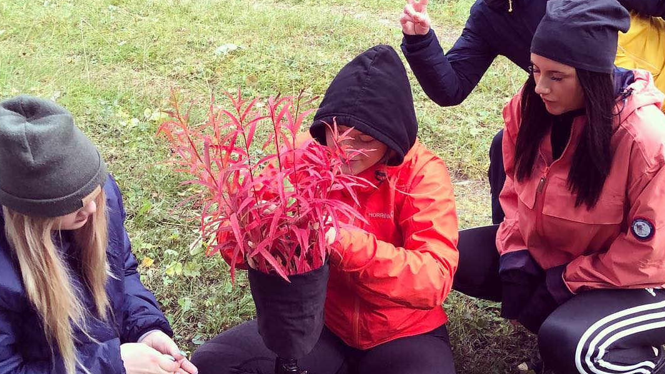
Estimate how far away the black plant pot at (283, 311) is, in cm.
196.8
